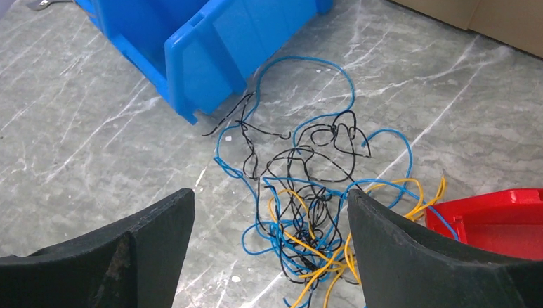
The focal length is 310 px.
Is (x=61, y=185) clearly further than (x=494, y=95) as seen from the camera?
Yes

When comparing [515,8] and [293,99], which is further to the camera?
[293,99]

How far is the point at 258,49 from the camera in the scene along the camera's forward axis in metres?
0.324

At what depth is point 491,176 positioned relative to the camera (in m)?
0.250

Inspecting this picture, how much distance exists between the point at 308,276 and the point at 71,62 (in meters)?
0.442

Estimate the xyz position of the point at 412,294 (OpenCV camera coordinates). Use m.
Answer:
(0.035, 0.035, 0.074)

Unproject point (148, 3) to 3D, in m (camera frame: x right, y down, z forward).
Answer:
(-0.139, -0.170, 0.349)

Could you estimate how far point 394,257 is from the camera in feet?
0.282

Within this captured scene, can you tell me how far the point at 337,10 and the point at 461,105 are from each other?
0.172 meters

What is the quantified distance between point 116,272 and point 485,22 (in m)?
0.336

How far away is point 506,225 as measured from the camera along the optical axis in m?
0.233

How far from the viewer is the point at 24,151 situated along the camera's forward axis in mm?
415

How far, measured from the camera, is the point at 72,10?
0.489 metres

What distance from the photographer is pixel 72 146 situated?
1.292 feet

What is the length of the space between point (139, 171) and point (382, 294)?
1.040ft

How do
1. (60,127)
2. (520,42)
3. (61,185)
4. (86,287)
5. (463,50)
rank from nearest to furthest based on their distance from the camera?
(86,287)
(520,42)
(463,50)
(61,185)
(60,127)

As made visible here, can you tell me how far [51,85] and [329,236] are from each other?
1.445ft

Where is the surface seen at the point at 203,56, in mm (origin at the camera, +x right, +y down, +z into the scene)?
(-60, -86, 271)

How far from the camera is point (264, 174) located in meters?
0.308

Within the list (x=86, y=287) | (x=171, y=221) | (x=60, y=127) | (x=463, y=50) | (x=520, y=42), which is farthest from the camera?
(x=60, y=127)

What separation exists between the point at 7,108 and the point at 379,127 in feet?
1.701

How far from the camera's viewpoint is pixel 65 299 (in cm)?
6.2

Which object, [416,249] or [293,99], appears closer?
[416,249]
